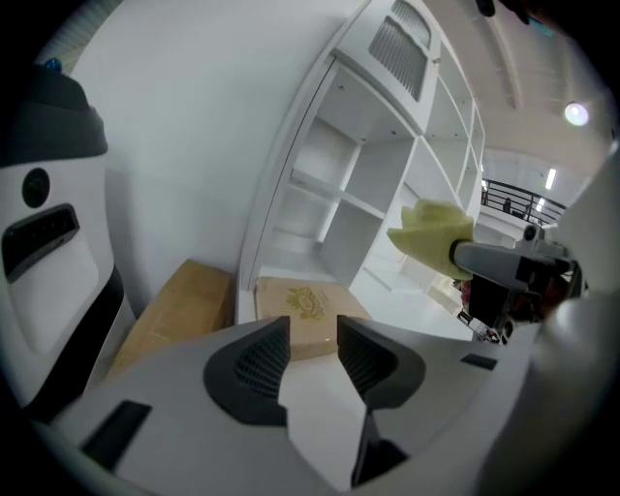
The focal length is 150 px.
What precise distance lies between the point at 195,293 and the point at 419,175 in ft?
2.87

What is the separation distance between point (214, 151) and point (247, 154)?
9.9cm

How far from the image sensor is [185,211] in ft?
1.21

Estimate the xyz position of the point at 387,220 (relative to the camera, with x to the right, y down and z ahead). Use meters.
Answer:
(0.196, -0.072, 0.349)

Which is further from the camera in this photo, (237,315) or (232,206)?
(232,206)

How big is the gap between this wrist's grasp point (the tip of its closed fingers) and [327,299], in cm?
18.7

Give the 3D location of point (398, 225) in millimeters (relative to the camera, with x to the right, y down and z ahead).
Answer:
(516, -135, 782)

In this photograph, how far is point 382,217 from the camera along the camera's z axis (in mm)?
344

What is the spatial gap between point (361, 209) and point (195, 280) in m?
0.49

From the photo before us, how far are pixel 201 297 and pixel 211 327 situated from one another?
9.3 cm

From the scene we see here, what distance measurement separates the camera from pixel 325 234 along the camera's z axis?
1.981ft

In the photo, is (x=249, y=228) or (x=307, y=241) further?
(x=307, y=241)

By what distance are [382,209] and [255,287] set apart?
36.1 cm

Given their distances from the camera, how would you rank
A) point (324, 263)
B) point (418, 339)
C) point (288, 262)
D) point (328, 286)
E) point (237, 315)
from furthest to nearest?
point (324, 263)
point (288, 262)
point (328, 286)
point (237, 315)
point (418, 339)

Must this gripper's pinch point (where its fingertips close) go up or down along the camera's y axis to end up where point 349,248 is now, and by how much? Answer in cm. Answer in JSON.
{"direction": "up", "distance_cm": 5.2}

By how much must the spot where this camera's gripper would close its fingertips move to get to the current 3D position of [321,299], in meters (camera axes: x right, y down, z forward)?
(0.012, 0.049, 0.168)

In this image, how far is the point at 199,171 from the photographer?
342 mm

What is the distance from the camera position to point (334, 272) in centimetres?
47.7

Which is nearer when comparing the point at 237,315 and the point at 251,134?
the point at 237,315

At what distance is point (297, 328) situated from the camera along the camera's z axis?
19.4 centimetres

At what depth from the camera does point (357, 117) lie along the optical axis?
308 millimetres

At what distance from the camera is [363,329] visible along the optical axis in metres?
0.07

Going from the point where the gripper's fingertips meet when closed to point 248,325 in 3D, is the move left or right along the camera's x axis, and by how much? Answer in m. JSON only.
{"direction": "left", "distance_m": 0.047}

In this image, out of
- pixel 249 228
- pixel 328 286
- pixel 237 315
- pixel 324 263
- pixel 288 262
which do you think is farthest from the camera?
pixel 324 263

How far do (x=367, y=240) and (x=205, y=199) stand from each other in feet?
1.62

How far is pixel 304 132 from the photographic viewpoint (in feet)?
0.66

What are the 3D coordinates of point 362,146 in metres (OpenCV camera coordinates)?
(0.189, -0.371, 0.454)
